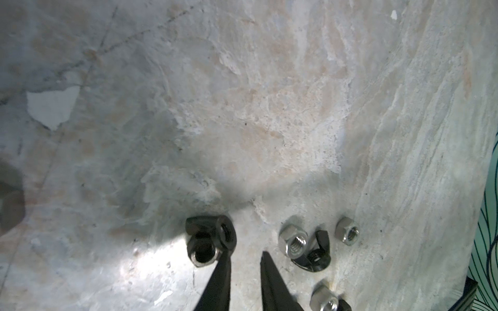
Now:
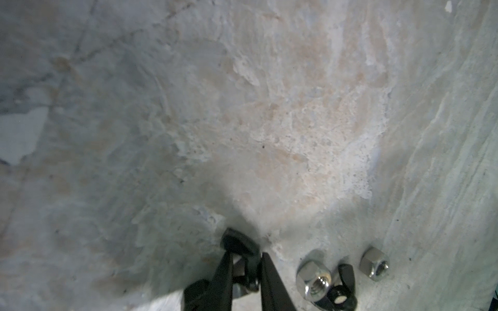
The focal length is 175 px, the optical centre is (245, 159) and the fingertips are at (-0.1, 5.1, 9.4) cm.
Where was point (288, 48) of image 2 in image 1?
[262, 46]
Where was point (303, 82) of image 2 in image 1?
[276, 73]
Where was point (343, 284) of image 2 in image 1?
[320, 247]
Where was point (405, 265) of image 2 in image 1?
[377, 236]
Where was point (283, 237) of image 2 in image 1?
[265, 203]
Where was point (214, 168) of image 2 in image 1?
[206, 139]
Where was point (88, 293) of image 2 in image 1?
[105, 239]
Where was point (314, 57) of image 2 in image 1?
[284, 53]
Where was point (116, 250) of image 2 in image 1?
[128, 204]
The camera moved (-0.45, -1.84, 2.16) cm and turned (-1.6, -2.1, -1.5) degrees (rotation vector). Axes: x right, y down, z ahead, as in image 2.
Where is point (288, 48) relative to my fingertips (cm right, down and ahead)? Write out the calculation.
Match in image 1: (262, 46)
Lens distortion: small
With the camera's turn undone = (262, 46) rotated by (1.6, 2.1, 1.5) degrees = (272, 39)
Disparity in x = 272 - 288 = -16 px
Pixels from centre = 272 - 245 = 27 px
Depth = (focal length × move right - pixels from centre × move ahead) / disparity = (175 × (-0.45) - 27 × 2.16) / (-16) = (-78.75 - 58.32) / (-16) = -137.07 / (-16) = 8.6 cm
Right of the camera ≈ 2.1 cm
Down from the camera ≈ -5.1 cm
From the fingertips = (right, down, depth) - fingertips = (2.1, -5.1, 8.6) - (-0.1, 5.1, 9.4) = (2.2, -10.2, -0.8) cm
Between the fingers? no
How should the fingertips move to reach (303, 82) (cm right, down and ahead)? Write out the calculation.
Match in image 1: (276, 73)
Lens distortion: small
With the camera's turn undone = (276, 73) rotated by (1.6, 2.1, 1.5) degrees = (286, 67)
Disparity in x = 286 - 303 = -17 px
Pixels from centre = 286 - 245 = 41 px
Depth = (focal length × move right - pixels from centre × move ahead) / disparity = (175 × (-0.45) - 41 × 2.16) / (-17) = (-78.75 - 88.56) / (-17) = -167.31 / (-17) = 9.8 cm
Right of the camera ≈ 3.3 cm
Down from the camera ≈ -4.0 cm
From the fingertips = (right, down, depth) - fingertips = (3.3, -4.0, 9.8) - (-0.1, 5.1, 9.4) = (3.4, -9.1, 0.4) cm
Between the fingers? no
